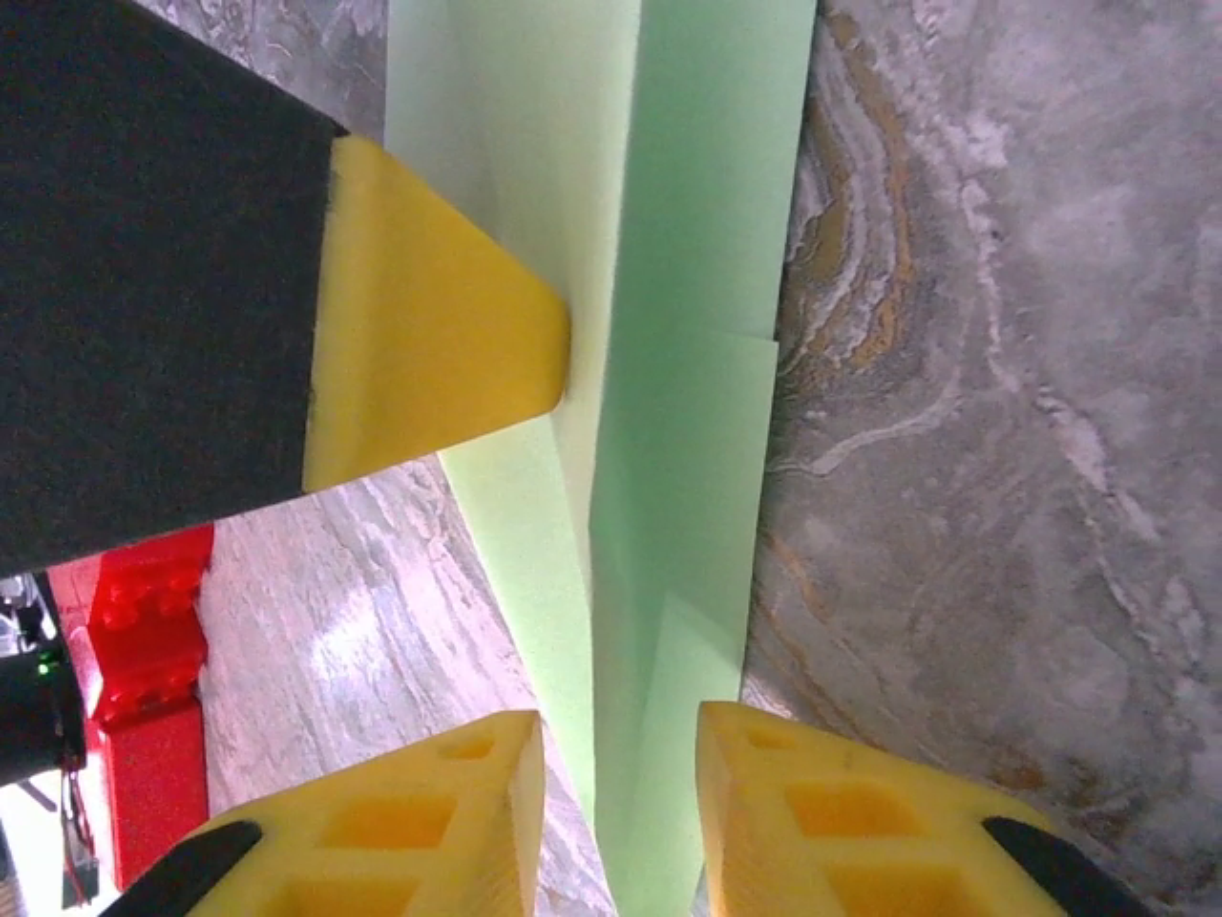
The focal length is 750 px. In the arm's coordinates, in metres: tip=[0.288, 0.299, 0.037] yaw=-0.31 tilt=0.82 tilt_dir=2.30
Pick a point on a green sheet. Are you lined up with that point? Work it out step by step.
Green sheet: pixel (617, 138)
Spot straight below the gripper: (704, 701)
Gap right in the image ≈ -0.006 m
Gap up in the image ≈ 0.078 m
Image right, in the arm's axes = (cos(yaw), sin(yaw)) = (cos(-0.31), sin(-0.31)) = (0.952, -0.305)
Image up, in the arm's axes = (-sin(yaw), cos(yaw)) = (0.305, 0.952)
Move = gap right * image right + gap up * image up = -0.006 * (0.952, -0.305) + 0.078 * (0.305, 0.952) = (0.018, 0.076) m
Target = tip + move = (0.288, 0.299) + (0.018, 0.076) = (0.306, 0.375) m
Length of the move = sqrt(0.018^2 + 0.076^2) = 0.078 m
Lined up (within 0.02 m)? 0.078 >= 0.02, so no
